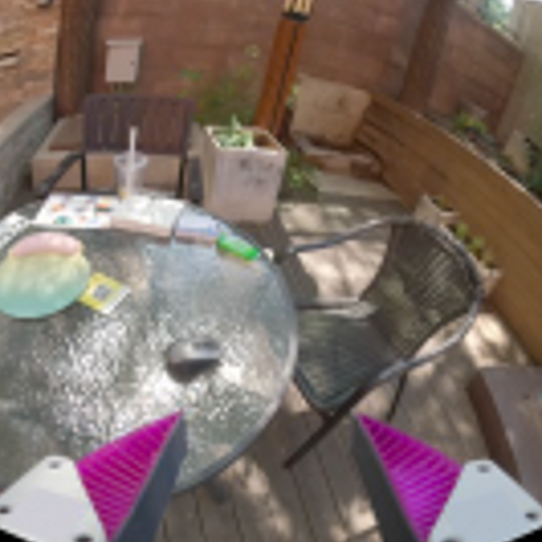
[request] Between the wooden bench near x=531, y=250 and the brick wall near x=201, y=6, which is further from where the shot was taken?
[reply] Probably the brick wall.
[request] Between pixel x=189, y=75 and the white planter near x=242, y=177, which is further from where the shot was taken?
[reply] Probably pixel x=189, y=75.
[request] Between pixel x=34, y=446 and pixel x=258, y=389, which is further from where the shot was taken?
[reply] Probably pixel x=258, y=389.
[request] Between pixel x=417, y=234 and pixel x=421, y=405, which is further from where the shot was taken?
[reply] Probably pixel x=421, y=405.
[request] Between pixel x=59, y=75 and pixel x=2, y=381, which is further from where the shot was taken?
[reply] Probably pixel x=59, y=75.
